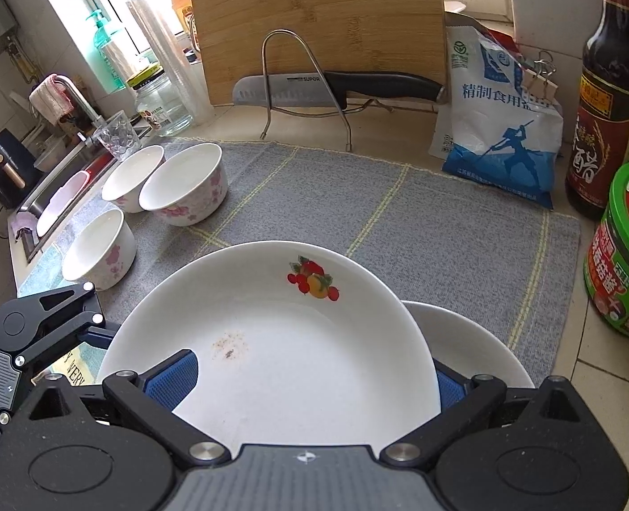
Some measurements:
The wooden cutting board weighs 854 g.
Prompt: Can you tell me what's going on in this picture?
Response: A gripper is at a white plate with a fruit design on a kitchen counter, where bowls, a knife, a cutting board and some food packages sit around a grey cloth.

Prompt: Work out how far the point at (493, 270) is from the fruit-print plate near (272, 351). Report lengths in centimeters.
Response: 17.0 centimeters.

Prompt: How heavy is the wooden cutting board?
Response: 854 g

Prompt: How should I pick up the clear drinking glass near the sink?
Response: Gently, since it could break

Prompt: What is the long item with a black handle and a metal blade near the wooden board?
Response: A kitchen knife

